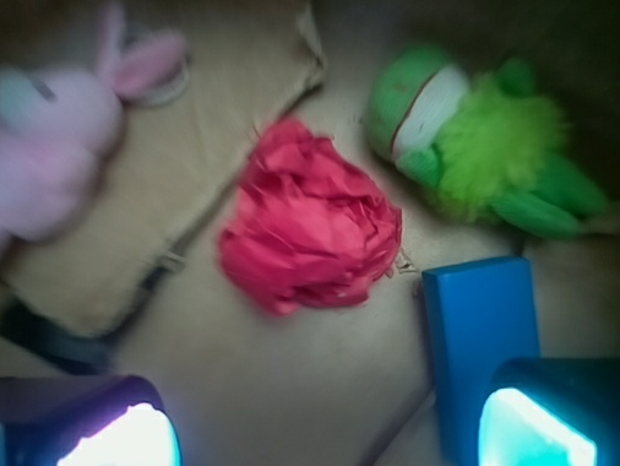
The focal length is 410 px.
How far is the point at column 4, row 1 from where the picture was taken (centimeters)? 16.2
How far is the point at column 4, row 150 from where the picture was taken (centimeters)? 14.9
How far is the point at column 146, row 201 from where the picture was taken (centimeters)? 17.2
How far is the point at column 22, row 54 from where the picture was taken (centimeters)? 17.7
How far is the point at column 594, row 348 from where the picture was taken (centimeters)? 14.6
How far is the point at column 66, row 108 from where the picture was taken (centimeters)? 15.4
